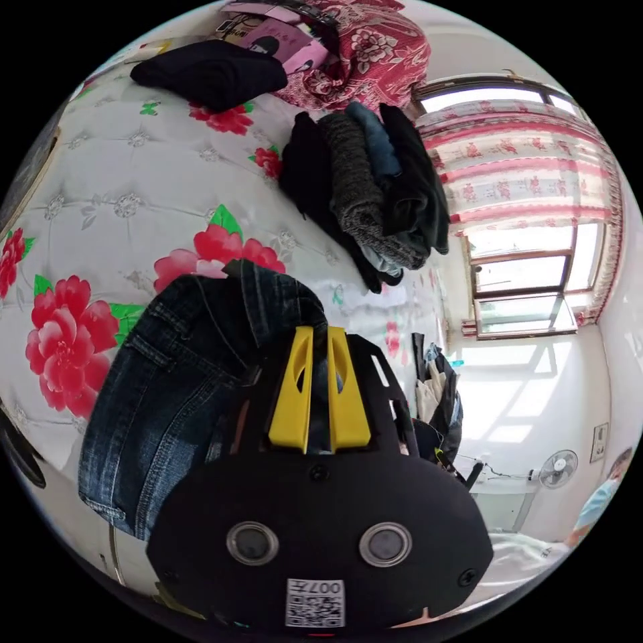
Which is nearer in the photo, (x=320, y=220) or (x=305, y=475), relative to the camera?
(x=305, y=475)

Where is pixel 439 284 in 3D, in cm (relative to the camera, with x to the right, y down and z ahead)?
(138.9, -51.6, 197.4)

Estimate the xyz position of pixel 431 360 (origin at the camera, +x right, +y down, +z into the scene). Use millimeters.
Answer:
(711, 218, 1103)

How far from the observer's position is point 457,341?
2.441m

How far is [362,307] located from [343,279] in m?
0.101

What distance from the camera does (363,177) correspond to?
9.19 inches

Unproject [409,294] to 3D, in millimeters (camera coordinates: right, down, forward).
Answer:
(429, -164, 871)

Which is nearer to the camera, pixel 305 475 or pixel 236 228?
pixel 305 475

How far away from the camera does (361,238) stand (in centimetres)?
35.0

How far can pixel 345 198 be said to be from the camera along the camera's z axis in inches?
9.85

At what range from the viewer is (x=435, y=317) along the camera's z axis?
5.116ft

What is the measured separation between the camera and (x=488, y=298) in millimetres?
2047

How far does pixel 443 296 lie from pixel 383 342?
2.153 m

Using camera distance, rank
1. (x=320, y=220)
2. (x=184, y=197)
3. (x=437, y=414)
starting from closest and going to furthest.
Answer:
1. (x=184, y=197)
2. (x=320, y=220)
3. (x=437, y=414)

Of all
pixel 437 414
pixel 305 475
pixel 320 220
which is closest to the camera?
pixel 305 475

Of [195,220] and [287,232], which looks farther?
[287,232]

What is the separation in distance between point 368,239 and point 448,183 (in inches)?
59.41

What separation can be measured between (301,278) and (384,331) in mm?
367

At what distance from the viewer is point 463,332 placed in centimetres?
235.1

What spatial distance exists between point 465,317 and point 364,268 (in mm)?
2637

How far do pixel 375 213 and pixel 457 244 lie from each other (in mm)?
1946

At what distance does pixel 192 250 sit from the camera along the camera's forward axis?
0.181m

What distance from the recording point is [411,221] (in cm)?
26.3
